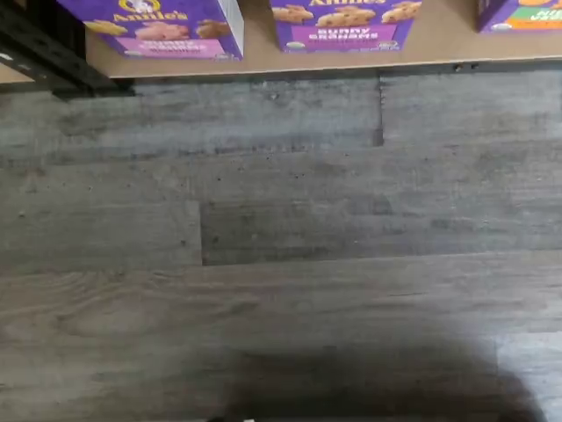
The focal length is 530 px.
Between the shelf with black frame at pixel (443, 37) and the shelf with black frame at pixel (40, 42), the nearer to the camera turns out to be the shelf with black frame at pixel (40, 42).
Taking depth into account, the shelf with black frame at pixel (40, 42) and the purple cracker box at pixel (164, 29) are 118 millimetres apart.
